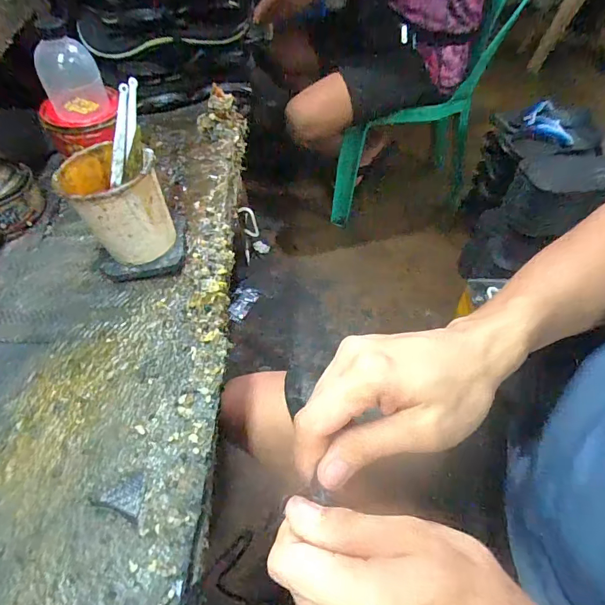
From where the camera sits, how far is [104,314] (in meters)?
0.432

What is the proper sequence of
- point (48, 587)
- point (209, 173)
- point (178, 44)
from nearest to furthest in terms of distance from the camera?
1. point (48, 587)
2. point (209, 173)
3. point (178, 44)

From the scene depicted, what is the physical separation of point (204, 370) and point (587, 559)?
33.9cm

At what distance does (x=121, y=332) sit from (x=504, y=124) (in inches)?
46.53

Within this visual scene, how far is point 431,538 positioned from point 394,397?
7.2cm

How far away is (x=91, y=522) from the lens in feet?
1.046

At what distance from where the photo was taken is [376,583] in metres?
0.188

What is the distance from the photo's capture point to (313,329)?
46.54 inches

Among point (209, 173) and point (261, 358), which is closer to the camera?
point (209, 173)

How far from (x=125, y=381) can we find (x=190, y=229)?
199mm

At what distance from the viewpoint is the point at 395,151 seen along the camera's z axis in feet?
4.404

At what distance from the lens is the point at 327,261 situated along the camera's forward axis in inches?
51.90

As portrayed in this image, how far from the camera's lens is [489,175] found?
1.211 meters

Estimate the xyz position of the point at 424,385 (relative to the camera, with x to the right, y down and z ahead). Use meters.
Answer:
(0.067, 0.046, 0.223)

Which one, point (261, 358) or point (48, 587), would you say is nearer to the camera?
point (48, 587)

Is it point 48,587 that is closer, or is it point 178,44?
point 48,587

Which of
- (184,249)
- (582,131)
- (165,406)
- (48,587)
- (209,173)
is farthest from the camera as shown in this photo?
(582,131)

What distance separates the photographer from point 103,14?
59.6 cm

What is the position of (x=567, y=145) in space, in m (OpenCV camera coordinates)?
(0.695, -0.413, 1.064)

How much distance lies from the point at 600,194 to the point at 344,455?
1.179 meters

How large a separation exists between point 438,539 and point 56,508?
0.297m

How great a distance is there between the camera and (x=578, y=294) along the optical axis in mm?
296

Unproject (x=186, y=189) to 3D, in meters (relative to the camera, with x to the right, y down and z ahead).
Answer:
(-0.155, -0.151, 0.542)
